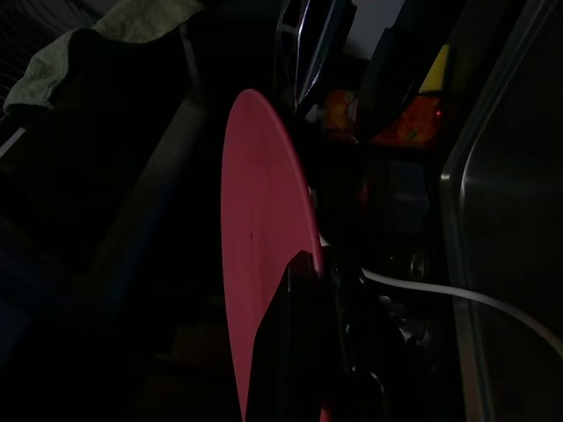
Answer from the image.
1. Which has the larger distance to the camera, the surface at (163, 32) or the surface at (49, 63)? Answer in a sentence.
The surface at (163, 32) is farther.
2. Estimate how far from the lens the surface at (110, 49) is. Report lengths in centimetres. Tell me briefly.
Looks like 44.6 cm.
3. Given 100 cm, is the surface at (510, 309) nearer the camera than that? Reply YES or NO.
YES
